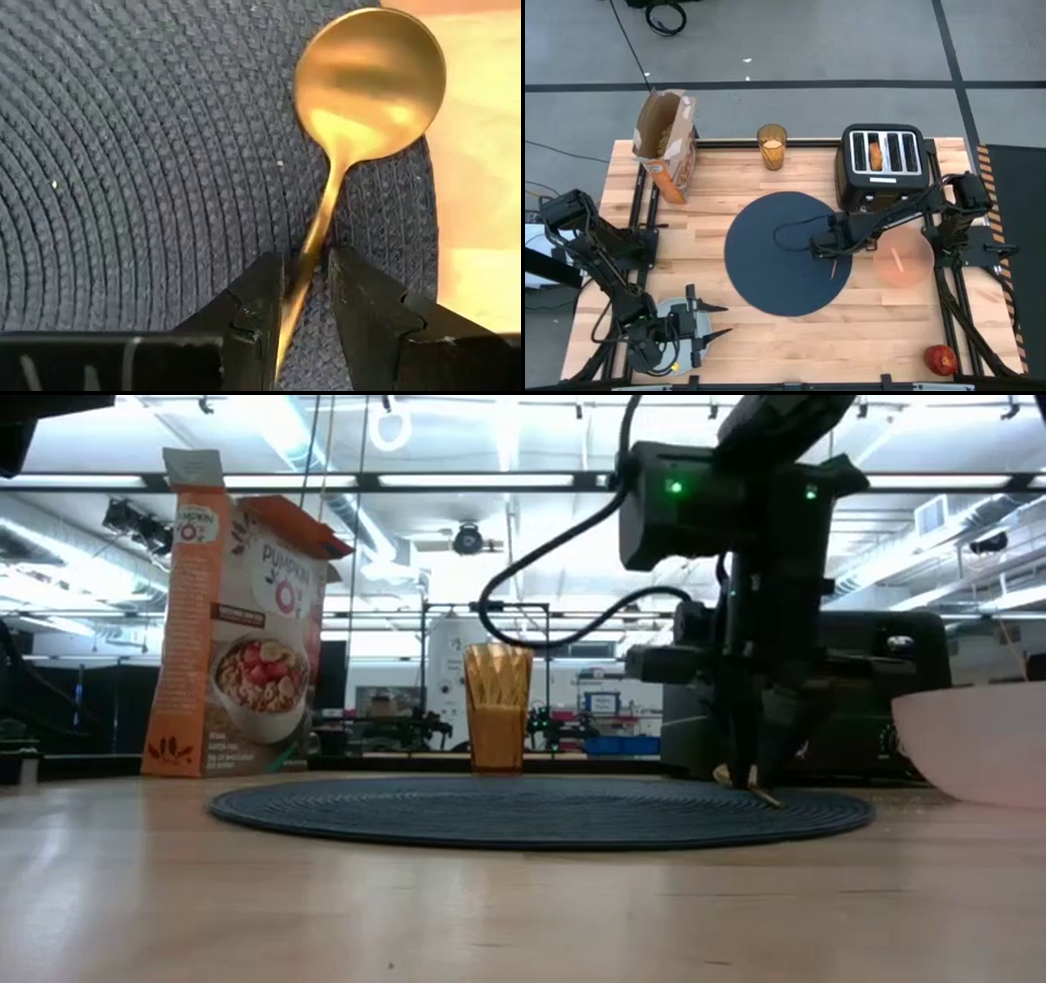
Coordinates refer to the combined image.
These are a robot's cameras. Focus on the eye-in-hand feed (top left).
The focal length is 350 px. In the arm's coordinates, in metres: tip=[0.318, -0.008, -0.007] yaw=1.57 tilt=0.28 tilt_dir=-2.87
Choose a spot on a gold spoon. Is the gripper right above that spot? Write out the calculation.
Gold spoon: pixel (359, 98)
Spot straight below the gripper: (310, 256)
Offset right in the image ≈ 0.015 m
Offset up in the image ≈ 0.048 m
Image right, in the arm's axes = (cos(yaw), sin(yaw)) = (cos(1.57), sin(1.57)) = (0.001, 1.000)
Image up, in the arm's axes = (-sin(yaw), cos(yaw)) = (-1.000, 0.001)
Move = offset right * image right + offset up * image up = 0.015 * (0.001, 1.000) + 0.048 * (-1.000, 0.001) = (-0.048, 0.015) m
Goal = tip + move = (0.318, -0.008) + (-0.048, 0.015) = (0.270, 0.007) m
Distance to move = sqrt((-0.048)^2 + 0.015^2) = 0.050 m
Lined up (within 0.02 m)? 0.050 >= 0.02, so no
